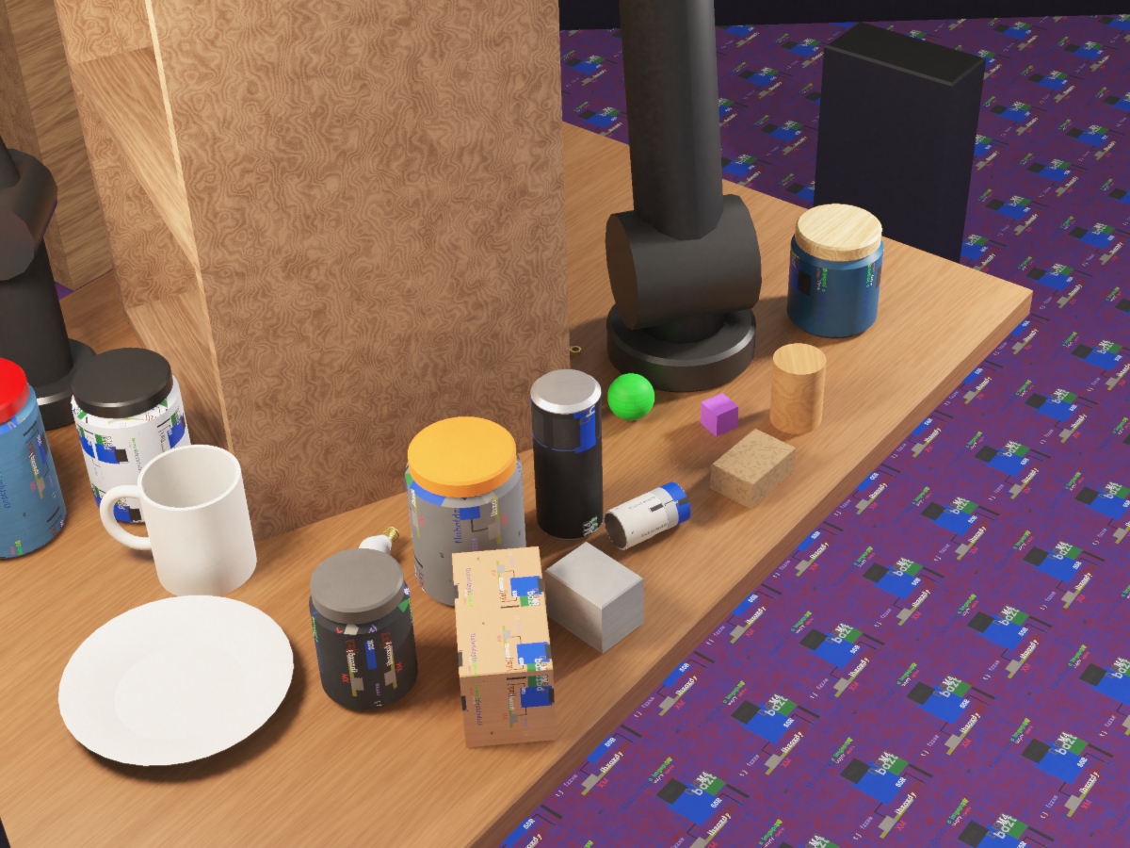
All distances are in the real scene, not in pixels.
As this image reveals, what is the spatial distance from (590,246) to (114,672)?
0.667m

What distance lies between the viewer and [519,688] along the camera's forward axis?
47.27 inches

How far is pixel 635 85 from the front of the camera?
144.3 centimetres

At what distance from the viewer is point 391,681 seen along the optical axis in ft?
4.091

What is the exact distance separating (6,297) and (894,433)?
0.748 meters

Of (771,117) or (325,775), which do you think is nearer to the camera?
(325,775)

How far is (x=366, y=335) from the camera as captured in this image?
4.410 feet

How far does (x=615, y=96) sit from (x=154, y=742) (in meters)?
2.775

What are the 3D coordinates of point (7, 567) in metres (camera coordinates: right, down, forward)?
(-0.437, 0.112, 1.392)

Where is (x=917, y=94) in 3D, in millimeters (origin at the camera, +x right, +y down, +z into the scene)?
(579, -540, 2919)

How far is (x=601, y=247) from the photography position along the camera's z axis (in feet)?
5.679

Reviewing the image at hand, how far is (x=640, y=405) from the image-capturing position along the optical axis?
4.896 feet

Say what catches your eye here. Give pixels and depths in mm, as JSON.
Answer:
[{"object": "jar", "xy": [835, 271], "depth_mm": 1550}, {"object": "cylinder", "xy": [798, 388], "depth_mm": 1466}]

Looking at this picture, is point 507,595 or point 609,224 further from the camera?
point 609,224

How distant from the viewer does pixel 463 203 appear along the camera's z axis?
1318 millimetres

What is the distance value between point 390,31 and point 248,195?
0.490ft

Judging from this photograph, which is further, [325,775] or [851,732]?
[851,732]

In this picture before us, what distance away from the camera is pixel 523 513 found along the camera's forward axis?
4.347 ft
